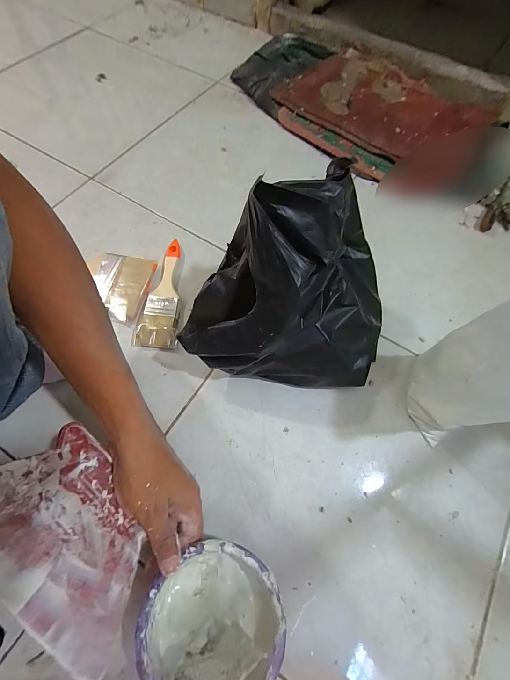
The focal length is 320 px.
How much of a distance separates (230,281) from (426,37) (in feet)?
3.90

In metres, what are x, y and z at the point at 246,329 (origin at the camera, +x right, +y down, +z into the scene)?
(-0.009, -0.011, 0.338)

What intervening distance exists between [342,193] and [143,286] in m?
0.30

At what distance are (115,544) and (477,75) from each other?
1.06 m

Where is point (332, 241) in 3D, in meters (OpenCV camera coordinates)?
(0.079, -0.101, 0.322)

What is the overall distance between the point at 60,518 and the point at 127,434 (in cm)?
7.8

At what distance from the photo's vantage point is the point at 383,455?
0.40m

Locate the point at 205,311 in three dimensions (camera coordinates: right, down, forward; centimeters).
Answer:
(-5.5, -3.2, 35.2)

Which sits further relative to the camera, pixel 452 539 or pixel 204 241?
pixel 204 241

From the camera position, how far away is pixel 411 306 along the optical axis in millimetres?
489

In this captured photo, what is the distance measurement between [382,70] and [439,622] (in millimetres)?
989

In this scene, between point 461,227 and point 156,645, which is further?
point 461,227

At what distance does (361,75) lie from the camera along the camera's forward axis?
0.70 metres

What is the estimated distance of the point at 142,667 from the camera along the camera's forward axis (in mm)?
265

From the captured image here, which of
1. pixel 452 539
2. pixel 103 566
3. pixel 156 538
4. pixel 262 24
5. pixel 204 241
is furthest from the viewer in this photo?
pixel 262 24

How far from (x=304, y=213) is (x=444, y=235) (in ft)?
1.24

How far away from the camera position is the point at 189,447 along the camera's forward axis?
1.274ft

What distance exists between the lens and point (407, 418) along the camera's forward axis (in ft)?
1.37

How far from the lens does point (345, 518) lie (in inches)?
14.43

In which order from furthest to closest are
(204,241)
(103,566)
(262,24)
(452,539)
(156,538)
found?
(262,24) → (204,241) → (452,539) → (156,538) → (103,566)

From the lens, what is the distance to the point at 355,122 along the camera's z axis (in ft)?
2.08

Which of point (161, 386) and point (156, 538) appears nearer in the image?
point (156, 538)

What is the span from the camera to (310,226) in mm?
316
